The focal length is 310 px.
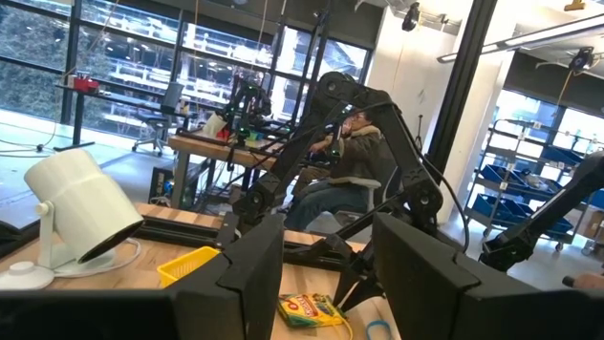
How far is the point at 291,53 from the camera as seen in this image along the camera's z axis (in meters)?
3.796

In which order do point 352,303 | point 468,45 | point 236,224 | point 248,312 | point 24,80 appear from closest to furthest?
1. point 248,312
2. point 352,303
3. point 468,45
4. point 236,224
5. point 24,80

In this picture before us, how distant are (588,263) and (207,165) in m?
4.898

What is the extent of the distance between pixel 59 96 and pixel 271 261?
499.0 cm

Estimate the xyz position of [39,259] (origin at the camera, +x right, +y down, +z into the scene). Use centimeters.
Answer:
(-37.9, 12.9, 44.3)

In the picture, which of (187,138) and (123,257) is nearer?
(123,257)

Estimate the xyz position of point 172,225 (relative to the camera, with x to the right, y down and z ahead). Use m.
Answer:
(-0.285, 0.123, 0.679)

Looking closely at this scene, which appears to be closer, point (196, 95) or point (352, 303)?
point (352, 303)

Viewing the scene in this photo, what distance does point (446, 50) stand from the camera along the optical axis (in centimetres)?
412.5

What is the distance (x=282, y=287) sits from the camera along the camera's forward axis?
57.1cm

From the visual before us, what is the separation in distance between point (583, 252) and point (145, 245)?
5.877 m

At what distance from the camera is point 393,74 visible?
418.2cm

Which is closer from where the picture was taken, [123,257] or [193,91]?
[123,257]

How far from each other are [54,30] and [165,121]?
1.646m

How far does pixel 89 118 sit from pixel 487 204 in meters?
5.298

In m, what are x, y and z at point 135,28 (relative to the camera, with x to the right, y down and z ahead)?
(-2.046, -1.740, 3.792)

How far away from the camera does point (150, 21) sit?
378.2cm

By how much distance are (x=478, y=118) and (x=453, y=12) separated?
54.65 inches

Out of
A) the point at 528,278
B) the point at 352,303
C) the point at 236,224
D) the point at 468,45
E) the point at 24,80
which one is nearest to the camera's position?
the point at 352,303

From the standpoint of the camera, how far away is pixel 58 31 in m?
3.746

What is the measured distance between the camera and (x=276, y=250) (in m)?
0.086

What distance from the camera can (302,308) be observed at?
503 mm

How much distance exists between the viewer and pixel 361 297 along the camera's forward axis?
536 millimetres
